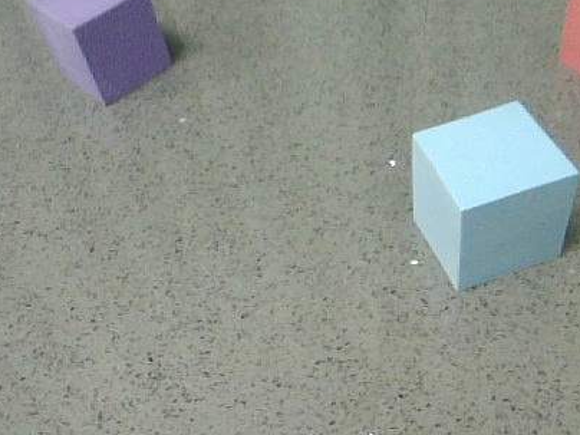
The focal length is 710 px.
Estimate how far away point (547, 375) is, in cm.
33.4
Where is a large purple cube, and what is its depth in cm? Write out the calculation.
Pixel: (98, 20)
Endpoints: (56, 56), (153, 8)
Span in the image = √((153 - 56)² + (56 - 8)²) = 108 px
Real span ≈ 7.6 cm
Distance from the camera = focal length × real span / span in the image = 710 × 7.6 / 108 = 50.0 cm
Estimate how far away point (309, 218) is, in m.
0.411
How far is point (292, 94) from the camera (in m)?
0.484
